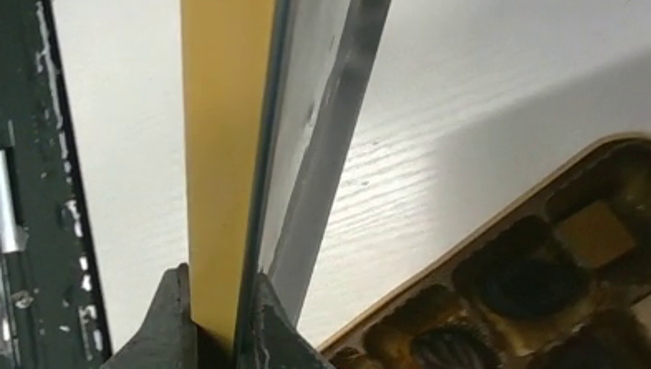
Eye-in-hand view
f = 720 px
What's the extra depth of the point at column 436, row 10 beyond the point at column 234, row 164? Answer in a sentence.
From the camera, the point at column 436, row 10 is more distant than the point at column 234, row 164 by 27.6 centimeters.
Estimate the true distance between the point at column 113, row 186 and the point at column 436, row 10. Answer in a sentence.
Measured point to point, the point at column 113, row 186 and the point at column 436, row 10 are 20.1 centimeters apart.
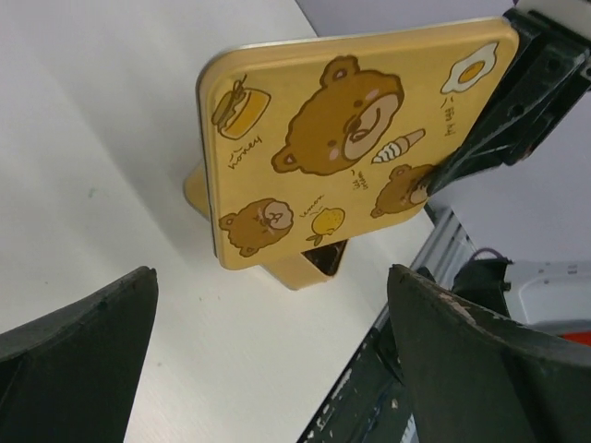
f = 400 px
What's the extra depth of the point at column 482, row 53 beyond the point at column 322, row 66? Answer in a sentence.
From the camera, the point at column 482, row 53 is more distant than the point at column 322, row 66 by 3.3 centimeters.
Estimate the true distance between the point at column 112, row 164 and the point at column 280, row 310. Answer in a sentence.
Measured point to point, the point at column 112, row 164 and the point at column 280, row 310 are 22.7 centimeters apart.
